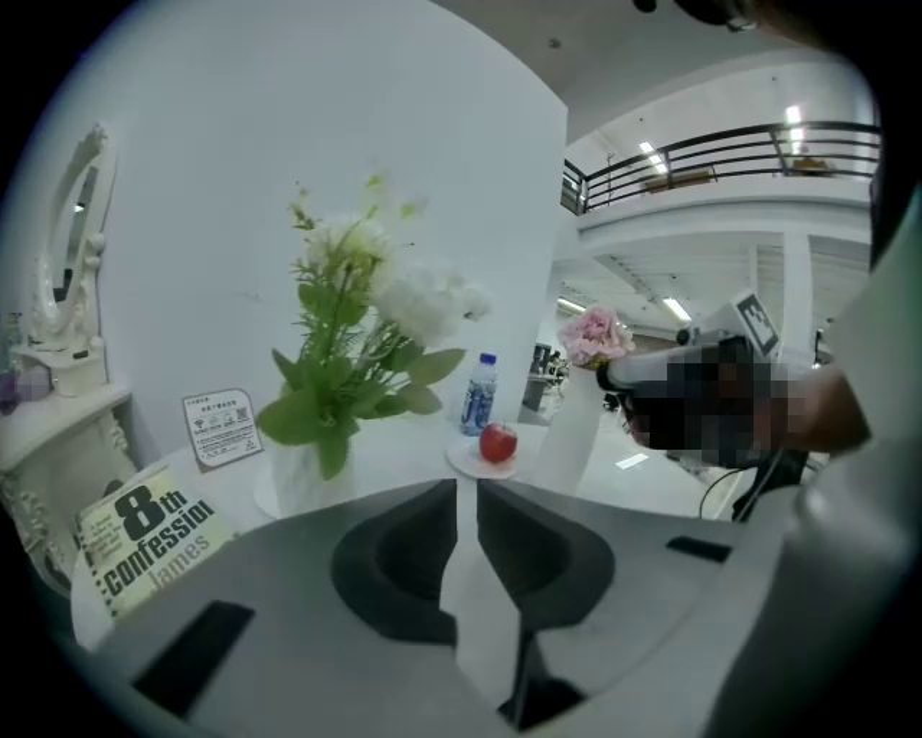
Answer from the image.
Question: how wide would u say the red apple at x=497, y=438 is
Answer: The red apple at x=497, y=438: about 7.3 centimetres.

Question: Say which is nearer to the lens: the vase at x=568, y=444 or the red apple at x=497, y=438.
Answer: The vase, by the look of it.

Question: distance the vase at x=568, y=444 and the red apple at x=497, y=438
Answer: I'd say 13.8 centimetres.

